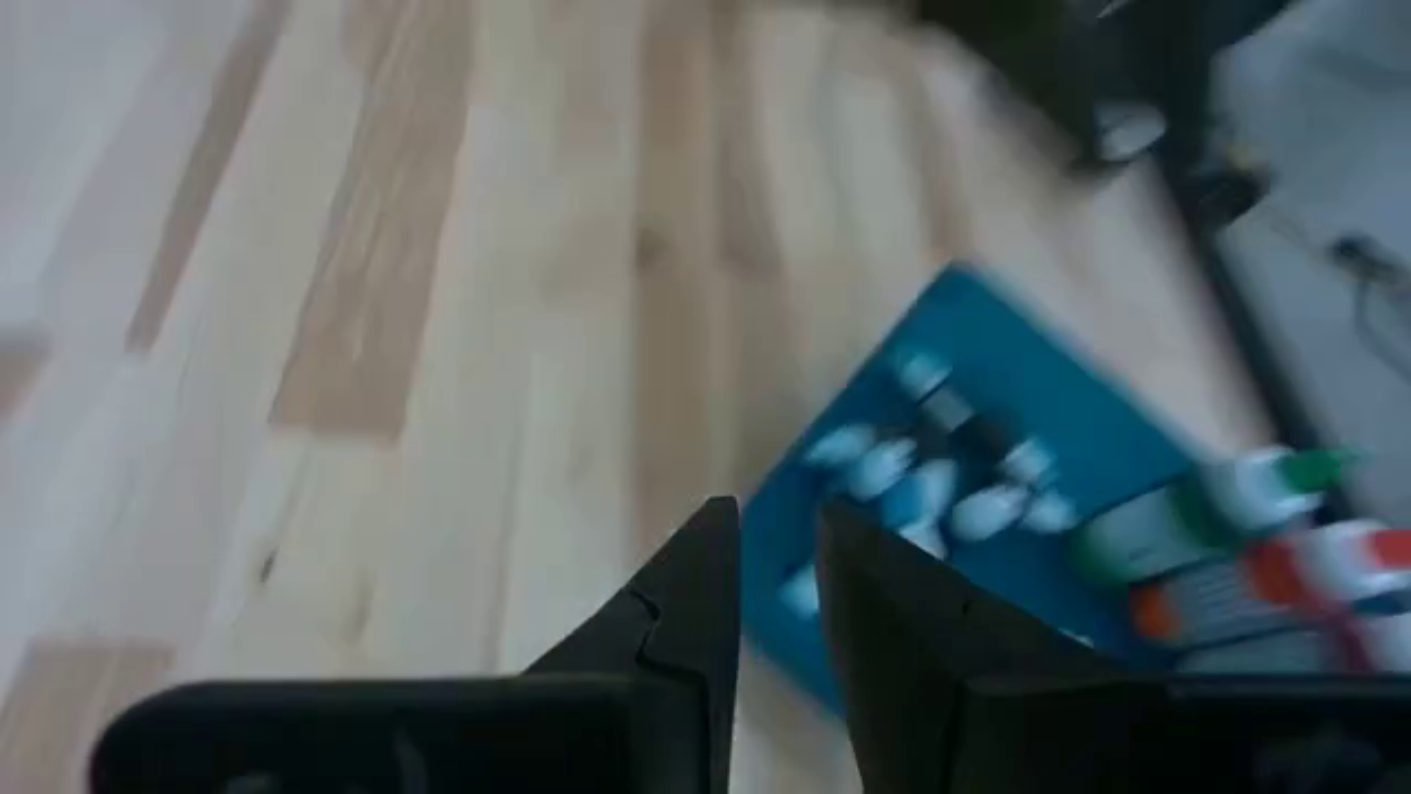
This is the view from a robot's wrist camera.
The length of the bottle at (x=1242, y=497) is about 110 millimeters.
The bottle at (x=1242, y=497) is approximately 34 millimeters in width.
